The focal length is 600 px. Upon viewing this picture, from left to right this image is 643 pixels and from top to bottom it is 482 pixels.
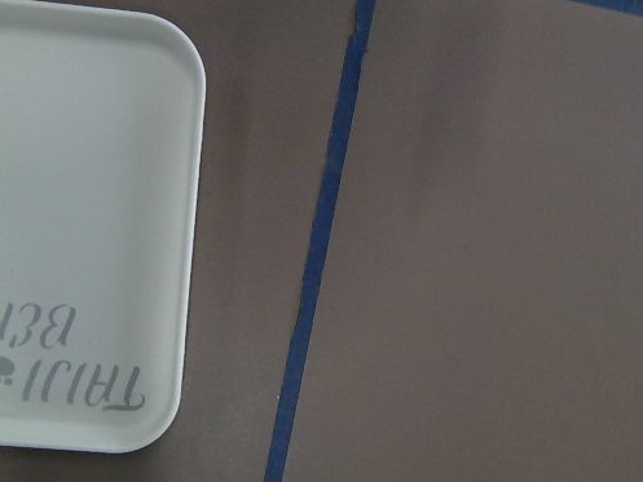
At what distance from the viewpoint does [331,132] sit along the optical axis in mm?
315

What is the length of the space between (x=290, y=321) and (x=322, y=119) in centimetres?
10.9

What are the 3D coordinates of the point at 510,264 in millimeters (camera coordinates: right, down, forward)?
(104, 13, 336)

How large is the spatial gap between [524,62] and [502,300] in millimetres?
129

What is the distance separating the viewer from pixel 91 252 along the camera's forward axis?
0.306 metres

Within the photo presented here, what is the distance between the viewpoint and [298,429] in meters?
0.333

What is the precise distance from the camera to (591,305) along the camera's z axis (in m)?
0.345

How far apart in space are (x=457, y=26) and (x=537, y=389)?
206 millimetres

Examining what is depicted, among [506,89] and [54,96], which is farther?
[506,89]

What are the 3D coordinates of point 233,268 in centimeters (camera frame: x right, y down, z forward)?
(-4.7, 1.5, 31.7)

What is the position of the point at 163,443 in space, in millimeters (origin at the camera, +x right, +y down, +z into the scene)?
(-86, 111, 324)

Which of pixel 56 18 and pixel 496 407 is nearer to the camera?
pixel 56 18

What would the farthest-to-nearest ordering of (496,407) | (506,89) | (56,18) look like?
(496,407), (506,89), (56,18)

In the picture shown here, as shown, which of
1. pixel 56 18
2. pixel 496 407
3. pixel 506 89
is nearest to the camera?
pixel 56 18

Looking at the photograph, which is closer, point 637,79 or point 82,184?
point 82,184

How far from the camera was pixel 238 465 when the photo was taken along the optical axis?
33.1 cm

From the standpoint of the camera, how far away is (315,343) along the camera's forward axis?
1.076 feet

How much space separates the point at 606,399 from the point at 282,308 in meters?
0.195

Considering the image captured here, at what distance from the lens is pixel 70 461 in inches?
12.53

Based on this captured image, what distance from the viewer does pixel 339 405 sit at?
0.334 meters

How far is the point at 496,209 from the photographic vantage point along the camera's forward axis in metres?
0.332

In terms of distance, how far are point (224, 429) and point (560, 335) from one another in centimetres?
19.5

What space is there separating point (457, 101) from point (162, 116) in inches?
6.10
